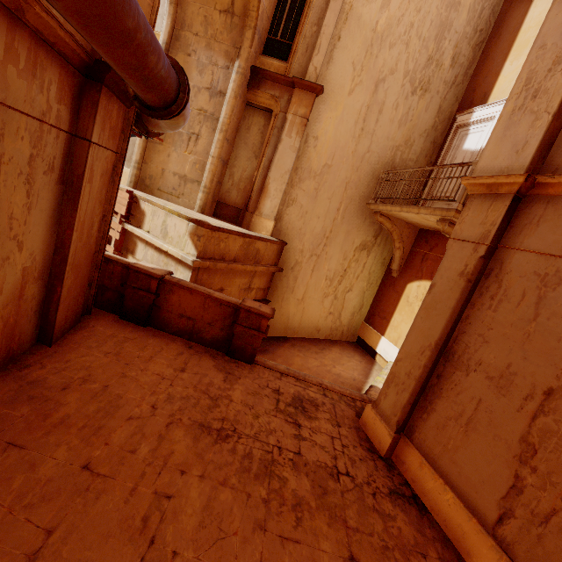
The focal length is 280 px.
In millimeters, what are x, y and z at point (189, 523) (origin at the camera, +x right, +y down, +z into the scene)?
(-890, 2354, 2725)

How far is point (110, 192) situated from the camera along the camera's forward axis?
504cm

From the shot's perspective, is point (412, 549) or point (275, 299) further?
point (275, 299)

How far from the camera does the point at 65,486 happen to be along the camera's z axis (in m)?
2.66

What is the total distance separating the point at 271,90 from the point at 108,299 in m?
7.67

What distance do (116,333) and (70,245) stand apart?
1.99 meters

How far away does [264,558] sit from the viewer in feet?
8.75

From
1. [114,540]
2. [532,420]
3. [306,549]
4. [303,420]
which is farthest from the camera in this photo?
[303,420]

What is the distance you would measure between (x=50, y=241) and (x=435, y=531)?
6441 millimetres

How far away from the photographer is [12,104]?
2650 millimetres

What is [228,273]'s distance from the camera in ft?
25.9

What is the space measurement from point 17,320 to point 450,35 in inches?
521

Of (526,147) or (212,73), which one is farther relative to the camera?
(212,73)

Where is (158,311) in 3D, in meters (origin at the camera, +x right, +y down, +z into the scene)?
(-2.57, 0.64, 5.91)

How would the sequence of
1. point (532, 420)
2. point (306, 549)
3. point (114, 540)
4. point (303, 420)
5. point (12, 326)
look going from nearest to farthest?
point (114, 540), point (306, 549), point (532, 420), point (12, 326), point (303, 420)

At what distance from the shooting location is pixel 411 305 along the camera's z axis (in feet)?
30.1

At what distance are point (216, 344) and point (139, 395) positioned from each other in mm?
2056

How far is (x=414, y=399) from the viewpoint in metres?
4.45

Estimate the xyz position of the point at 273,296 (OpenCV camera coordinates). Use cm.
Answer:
(-27, 55, 1014)

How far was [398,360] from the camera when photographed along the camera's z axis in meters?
4.86

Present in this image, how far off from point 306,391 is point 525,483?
11.1 ft

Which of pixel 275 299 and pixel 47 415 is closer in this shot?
pixel 47 415

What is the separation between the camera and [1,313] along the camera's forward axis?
3.37 metres
